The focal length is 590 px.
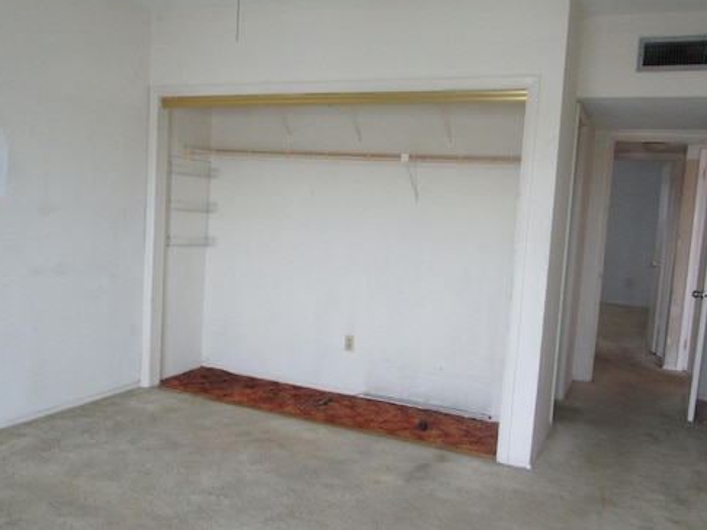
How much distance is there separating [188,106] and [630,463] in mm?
3577

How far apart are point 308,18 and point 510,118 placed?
4.84ft

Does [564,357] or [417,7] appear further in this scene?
[564,357]

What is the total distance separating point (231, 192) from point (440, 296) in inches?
73.8

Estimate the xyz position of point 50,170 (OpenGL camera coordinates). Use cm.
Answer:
(-177, 55, -339)

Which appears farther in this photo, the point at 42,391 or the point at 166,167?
the point at 166,167

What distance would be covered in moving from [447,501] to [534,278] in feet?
4.03

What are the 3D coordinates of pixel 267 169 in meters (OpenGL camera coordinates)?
(-0.67, 0.75, -4.60)

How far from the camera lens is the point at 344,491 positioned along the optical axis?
2856 mm

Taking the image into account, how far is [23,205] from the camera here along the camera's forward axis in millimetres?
3260

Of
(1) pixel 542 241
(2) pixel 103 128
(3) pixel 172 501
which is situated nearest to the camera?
(3) pixel 172 501

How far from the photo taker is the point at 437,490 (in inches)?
115

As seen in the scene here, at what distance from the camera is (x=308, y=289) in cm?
454

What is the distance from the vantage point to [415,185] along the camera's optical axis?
164 inches

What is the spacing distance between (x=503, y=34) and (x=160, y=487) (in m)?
2.89

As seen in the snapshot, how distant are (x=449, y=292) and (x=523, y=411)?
3.68ft

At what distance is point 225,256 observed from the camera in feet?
15.6

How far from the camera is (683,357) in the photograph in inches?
228

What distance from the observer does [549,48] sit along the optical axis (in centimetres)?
308

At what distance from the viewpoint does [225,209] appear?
15.5 feet

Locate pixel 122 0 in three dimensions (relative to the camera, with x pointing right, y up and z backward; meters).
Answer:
(-1.48, 1.70, -3.75)

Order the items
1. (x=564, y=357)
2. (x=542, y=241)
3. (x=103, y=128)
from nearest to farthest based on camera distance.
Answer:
(x=542, y=241)
(x=103, y=128)
(x=564, y=357)

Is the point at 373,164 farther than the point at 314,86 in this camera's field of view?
Yes
